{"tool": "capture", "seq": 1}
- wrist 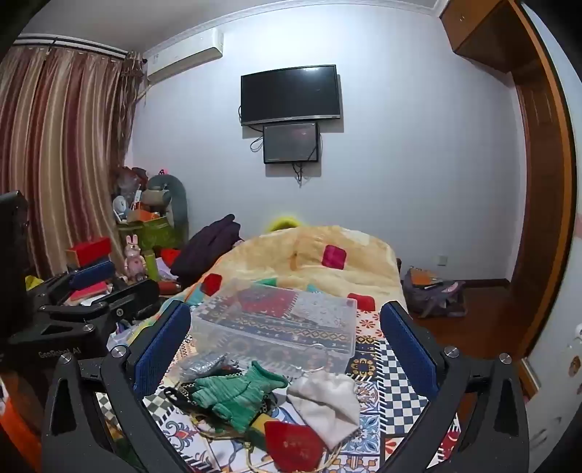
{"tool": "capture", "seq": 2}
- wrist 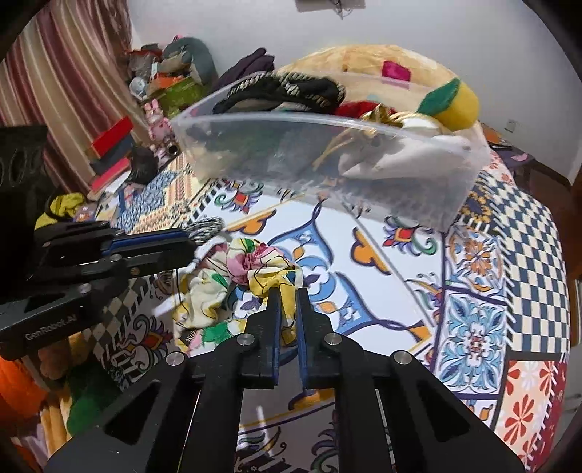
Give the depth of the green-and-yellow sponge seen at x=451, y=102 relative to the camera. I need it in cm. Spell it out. ten centimetres
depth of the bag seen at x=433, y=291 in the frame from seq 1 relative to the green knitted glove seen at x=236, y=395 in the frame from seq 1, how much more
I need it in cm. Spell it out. ninety-seven centimetres
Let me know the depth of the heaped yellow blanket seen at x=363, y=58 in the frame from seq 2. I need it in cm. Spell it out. forty-five centimetres
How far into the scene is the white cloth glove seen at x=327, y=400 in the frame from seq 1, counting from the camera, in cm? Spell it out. twenty-two centimetres
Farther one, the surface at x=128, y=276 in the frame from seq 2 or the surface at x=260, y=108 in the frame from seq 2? the surface at x=260, y=108 in the frame from seq 2
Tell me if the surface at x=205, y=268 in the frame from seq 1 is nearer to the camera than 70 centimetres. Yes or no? no
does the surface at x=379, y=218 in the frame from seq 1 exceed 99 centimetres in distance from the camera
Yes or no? yes
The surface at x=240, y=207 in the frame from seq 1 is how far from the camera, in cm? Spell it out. one hundred seventy-seven centimetres
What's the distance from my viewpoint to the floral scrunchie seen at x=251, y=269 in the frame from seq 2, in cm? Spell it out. thirteen centimetres
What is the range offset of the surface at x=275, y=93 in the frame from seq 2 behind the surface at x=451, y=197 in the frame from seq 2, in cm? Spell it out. three centimetres
